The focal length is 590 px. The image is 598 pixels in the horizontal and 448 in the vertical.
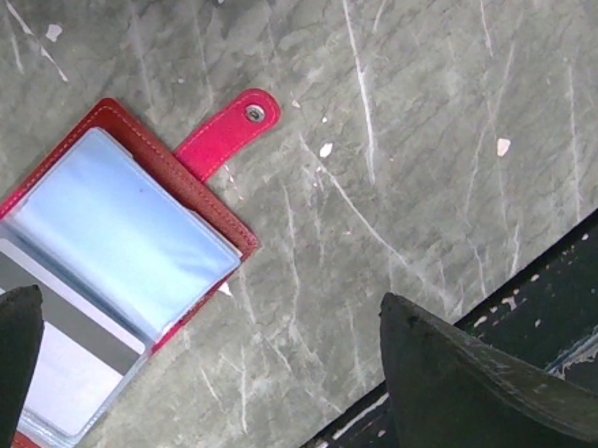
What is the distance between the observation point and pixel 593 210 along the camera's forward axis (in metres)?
0.38

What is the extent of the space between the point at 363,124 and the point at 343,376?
0.14 meters

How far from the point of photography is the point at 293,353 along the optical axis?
1.070 ft

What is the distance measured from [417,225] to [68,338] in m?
0.19

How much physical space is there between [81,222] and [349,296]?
151 millimetres

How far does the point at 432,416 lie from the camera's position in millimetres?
111

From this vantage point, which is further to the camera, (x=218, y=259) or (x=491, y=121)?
(x=491, y=121)

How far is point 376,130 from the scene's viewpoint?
12.43 inches

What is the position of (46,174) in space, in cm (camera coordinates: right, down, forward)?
(-11.2, -2.2, 25.1)

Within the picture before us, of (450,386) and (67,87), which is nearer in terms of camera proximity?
(450,386)

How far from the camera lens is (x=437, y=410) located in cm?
10.9

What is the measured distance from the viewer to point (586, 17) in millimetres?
347

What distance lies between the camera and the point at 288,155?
0.30m

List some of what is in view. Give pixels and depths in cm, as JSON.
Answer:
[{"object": "card holder", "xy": [126, 224], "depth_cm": 26.5}, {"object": "striped card", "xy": [71, 360], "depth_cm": 26.0}]

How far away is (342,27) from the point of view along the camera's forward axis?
298mm

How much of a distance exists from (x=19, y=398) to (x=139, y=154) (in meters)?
0.16

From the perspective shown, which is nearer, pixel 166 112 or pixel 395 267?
pixel 166 112

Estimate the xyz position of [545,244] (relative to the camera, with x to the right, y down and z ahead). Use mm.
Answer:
(146, 12, 370)
